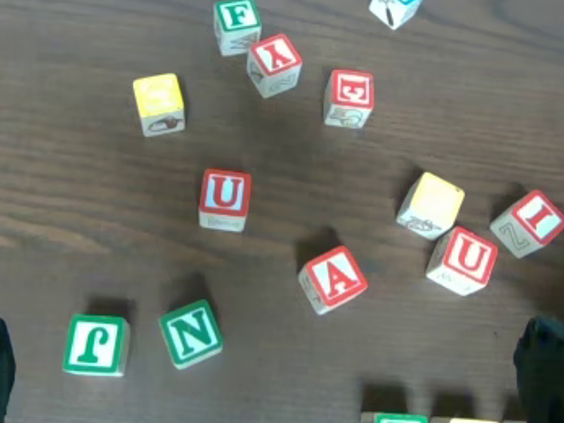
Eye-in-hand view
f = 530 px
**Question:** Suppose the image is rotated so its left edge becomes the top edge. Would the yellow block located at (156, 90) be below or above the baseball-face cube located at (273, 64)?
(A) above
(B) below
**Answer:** A

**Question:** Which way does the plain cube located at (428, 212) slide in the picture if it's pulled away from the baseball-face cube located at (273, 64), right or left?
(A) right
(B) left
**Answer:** A

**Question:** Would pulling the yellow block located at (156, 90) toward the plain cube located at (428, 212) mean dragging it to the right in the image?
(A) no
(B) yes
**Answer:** B

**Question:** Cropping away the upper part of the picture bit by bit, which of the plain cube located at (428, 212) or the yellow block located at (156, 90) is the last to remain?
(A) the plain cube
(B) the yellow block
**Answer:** A

